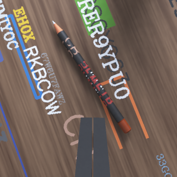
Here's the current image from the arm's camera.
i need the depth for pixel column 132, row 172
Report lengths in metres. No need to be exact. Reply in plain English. The camera is separated from pixel column 132, row 172 by 0.25m.
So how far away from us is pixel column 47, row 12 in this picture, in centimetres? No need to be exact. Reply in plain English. The distance between the lens and pixel column 47, row 12 is 27cm.
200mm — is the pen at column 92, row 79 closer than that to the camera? no
